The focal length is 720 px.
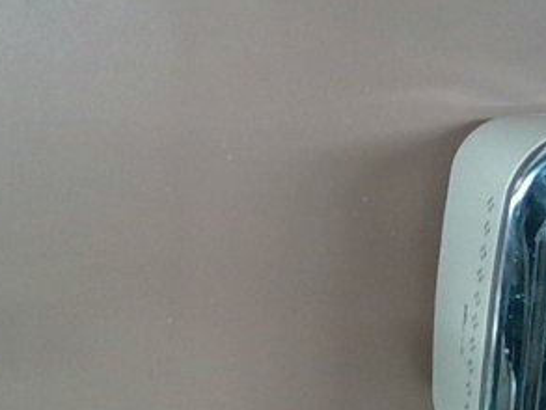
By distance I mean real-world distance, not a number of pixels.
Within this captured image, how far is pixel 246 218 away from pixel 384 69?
0.150 metres

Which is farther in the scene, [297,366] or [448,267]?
[297,366]

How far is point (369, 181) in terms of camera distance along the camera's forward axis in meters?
0.536

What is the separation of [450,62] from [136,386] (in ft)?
1.129

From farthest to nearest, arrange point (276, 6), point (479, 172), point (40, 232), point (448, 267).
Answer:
1. point (40, 232)
2. point (276, 6)
3. point (448, 267)
4. point (479, 172)

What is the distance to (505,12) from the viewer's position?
0.513 meters

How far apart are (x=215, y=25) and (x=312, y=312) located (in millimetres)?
226

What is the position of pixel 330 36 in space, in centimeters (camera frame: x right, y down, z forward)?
(4.2, -12.2, 52.2)

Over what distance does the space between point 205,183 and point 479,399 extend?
259mm

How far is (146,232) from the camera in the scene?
1.806ft

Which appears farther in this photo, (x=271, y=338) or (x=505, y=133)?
(x=271, y=338)

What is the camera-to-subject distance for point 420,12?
1.693ft

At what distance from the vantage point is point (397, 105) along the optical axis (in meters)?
0.527

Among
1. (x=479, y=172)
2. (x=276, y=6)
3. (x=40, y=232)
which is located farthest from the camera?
(x=40, y=232)

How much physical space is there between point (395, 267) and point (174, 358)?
0.186m

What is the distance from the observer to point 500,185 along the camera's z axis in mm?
371

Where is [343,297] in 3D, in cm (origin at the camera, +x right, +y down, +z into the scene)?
(5.5, 7.1, 55.0)

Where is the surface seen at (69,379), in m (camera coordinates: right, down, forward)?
(-0.159, 0.137, 0.572)

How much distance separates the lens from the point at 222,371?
56.4cm

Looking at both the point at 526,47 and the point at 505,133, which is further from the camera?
the point at 526,47

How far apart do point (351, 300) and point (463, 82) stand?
0.601 ft

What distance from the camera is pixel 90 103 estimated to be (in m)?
0.538

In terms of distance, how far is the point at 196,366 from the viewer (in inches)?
22.23
